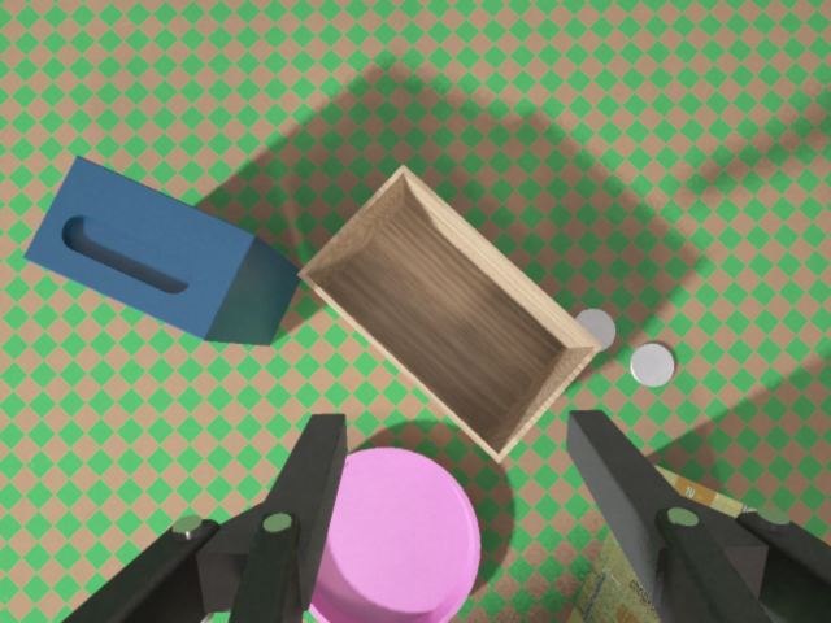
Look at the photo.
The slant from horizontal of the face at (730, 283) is 0°.
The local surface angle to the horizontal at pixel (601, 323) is 0°.
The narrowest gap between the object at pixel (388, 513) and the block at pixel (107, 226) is 2.4 in.
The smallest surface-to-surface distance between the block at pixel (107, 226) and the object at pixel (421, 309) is 0.4 in.
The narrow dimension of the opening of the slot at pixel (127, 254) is 0.5 in.
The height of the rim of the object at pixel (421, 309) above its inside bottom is 1.7 in.
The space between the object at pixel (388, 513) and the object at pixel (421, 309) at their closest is 0.8 in.
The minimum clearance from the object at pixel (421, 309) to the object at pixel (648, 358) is 1.2 in.
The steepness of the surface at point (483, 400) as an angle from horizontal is 0°.
